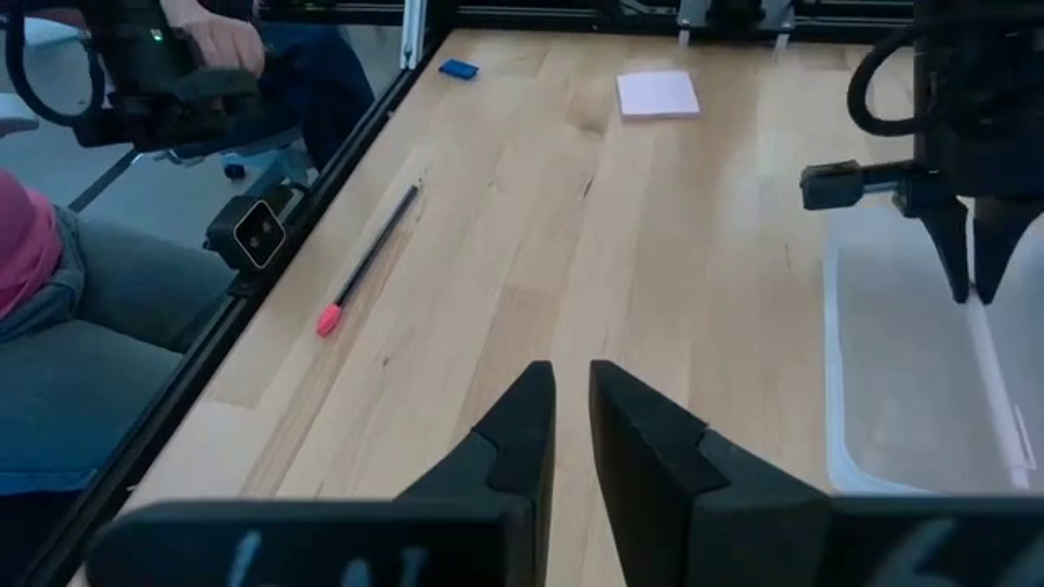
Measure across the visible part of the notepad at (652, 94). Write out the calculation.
Actual size ~ 7.7 cm
Opposite edges: (621, 95), (696, 93)
Apparent size = sqrt((696 - 621)**2 + (95 - 93)**2) = 75 px
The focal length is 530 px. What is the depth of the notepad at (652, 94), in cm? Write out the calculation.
Depth = focal length * actual size / apparent size = 530 * 7.7 / 75 = 54.4 cm
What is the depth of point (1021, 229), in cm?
30.4
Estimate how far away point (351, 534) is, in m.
0.034
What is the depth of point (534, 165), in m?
0.506
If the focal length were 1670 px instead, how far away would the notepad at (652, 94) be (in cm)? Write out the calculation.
Depth = focal length * actual size / apparent size = 1670 * 7.7 / 75 = 171.5 cm
